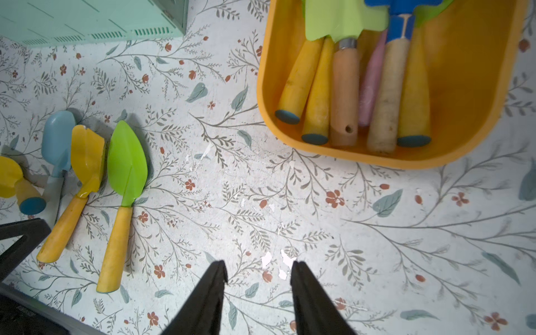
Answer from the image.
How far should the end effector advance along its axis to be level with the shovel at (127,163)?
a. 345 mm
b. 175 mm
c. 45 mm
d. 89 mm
b. 175 mm
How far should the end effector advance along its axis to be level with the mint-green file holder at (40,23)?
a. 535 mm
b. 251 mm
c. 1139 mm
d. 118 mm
b. 251 mm
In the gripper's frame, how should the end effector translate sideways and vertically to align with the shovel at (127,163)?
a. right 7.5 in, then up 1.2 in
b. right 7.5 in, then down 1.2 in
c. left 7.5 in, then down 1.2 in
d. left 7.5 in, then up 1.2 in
c. left 7.5 in, then down 1.2 in
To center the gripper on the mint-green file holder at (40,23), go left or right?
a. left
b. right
a. left
